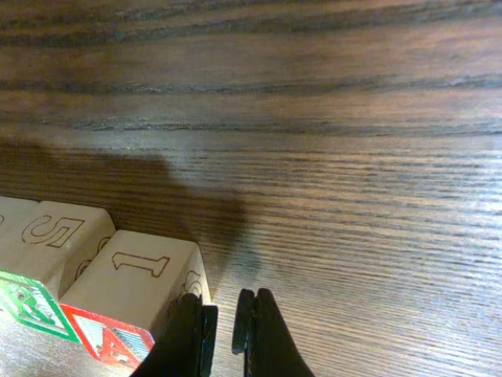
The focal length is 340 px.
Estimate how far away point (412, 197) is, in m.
0.07
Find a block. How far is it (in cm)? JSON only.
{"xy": [145, 270], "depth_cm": 9.4}
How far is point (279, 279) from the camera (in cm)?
9.8
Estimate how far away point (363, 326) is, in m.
0.10
